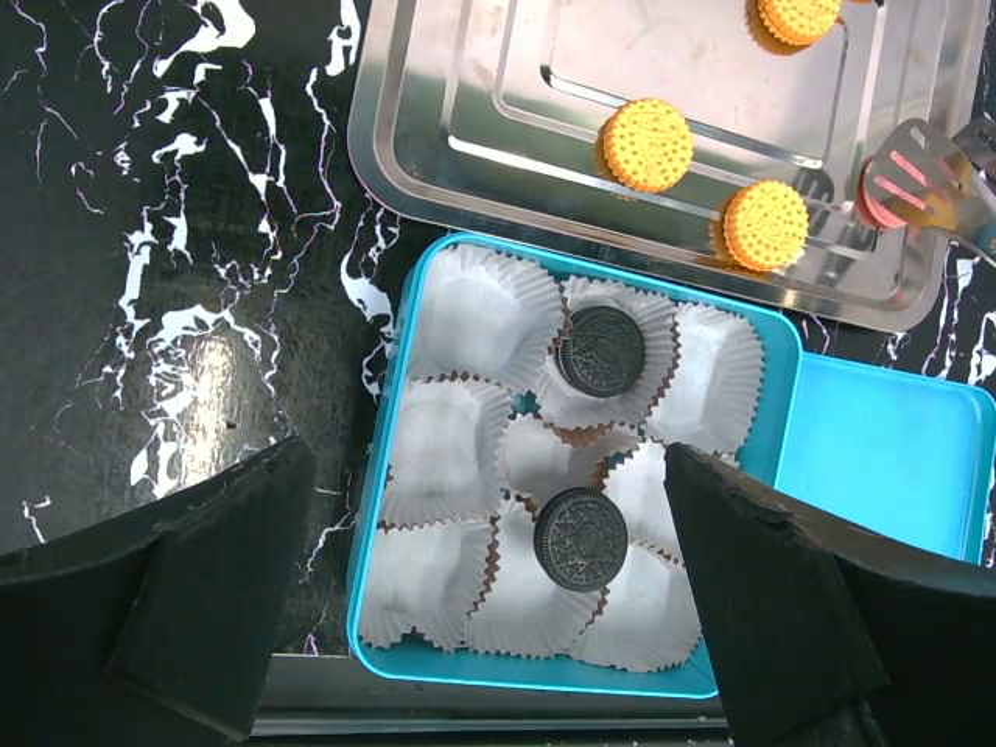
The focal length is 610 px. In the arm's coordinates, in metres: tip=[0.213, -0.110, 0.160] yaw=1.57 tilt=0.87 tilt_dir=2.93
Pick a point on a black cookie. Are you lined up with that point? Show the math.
Black cookie: at (579, 536)
Going straight down, the gripper lands at: (420, 412)
Gap right in the image ≈ 0.069 m
Gap up in the image ≈ -0.054 m
Image right, in the arm's axes = (cos(yaw), sin(yaw)) = (cos(1.57), sin(1.57)) = (0.001, 1.000)
Image up, in the arm's axes = (-sin(yaw), cos(yaw)) = (-1.000, 0.001)
Move = gap right × image right + gap up × image up = 0.069 × (0.001, 1.000) + (-0.054) × (-1.000, 0.001) = (0.054, 0.069) m
New position = tip + move = (0.213, -0.110) + (0.054, 0.069) = (0.267, -0.041) m
Distance to move = √(0.054² + 0.069²) = 0.088 m
Lined up (within 0.02 m)? 0.088 ≥ 0.02, so no
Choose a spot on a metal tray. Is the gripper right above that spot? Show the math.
Metal tray: at (486, 97)
Going straight down, the gripper lands at: (420, 412)
Gap right in the image ≈ 0.031 m
Gap up in the image ≈ 0.155 m
Image right, in the arm's axes = (cos(yaw), sin(yaw)) = (cos(1.57), sin(1.57)) = (0.001, 1.000)
Image up, in the arm's axes = (-sin(yaw), cos(yaw)) = (-1.000, 0.001)
Move = gap right × image right + gap up × image up = 0.031 × (0.001, 1.000) + 0.155 × (-1.000, 0.001) = (-0.155, 0.031) m
New position = tip + move = (0.213, -0.110) + (-0.155, 0.031) = (0.058, -0.079) m
Distance to move = √((-0.155)² + 0.031²) = 0.158 m
Lined up (within 0.02 m)? 0.158 ≥ 0.02, so no
